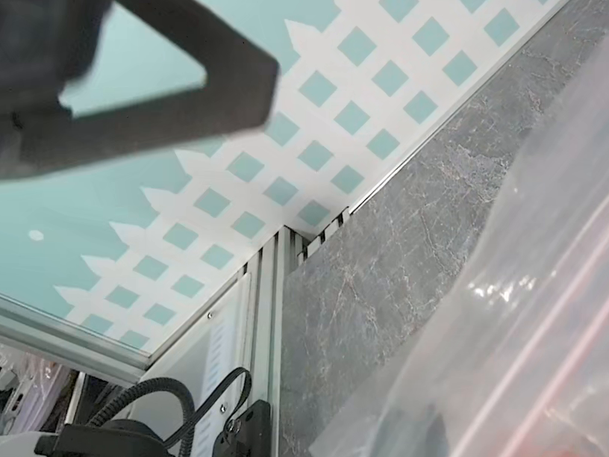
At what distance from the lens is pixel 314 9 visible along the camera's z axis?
0.477 meters

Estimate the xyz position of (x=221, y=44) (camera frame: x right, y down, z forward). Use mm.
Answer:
(-17, -38, 113)

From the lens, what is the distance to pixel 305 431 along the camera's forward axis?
0.419m

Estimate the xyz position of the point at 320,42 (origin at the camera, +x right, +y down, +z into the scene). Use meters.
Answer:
(0.018, -0.175, 0.496)

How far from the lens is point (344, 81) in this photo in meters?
0.520

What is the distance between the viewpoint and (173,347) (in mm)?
723

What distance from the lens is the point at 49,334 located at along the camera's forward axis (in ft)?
2.339

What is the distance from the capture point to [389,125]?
55.1cm

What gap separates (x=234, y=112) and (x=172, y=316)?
637 mm

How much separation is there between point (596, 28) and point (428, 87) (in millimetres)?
202

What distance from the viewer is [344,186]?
60.0 centimetres

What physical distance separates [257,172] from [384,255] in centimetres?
20.8

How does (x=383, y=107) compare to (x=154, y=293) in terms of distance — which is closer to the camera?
(x=383, y=107)

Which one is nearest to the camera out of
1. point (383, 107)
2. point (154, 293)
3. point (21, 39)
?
point (21, 39)

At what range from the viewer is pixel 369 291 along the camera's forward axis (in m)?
0.433

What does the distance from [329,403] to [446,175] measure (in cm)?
19.4

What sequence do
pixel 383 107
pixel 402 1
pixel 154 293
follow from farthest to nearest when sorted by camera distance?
1. pixel 154 293
2. pixel 383 107
3. pixel 402 1

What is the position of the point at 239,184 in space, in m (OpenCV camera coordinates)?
(-0.067, -0.049, 0.598)

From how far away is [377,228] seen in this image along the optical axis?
1.542ft

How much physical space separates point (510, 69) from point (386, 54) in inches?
5.54

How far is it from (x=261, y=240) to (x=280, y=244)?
0.036 m

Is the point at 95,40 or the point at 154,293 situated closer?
the point at 95,40
